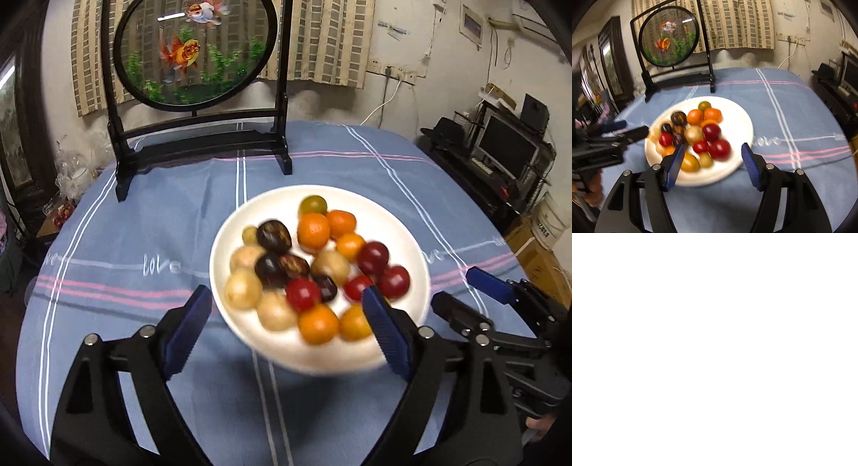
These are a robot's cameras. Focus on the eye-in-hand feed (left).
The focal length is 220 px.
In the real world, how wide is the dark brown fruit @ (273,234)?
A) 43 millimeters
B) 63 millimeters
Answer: A
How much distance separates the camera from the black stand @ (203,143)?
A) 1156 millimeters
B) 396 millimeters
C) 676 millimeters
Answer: B
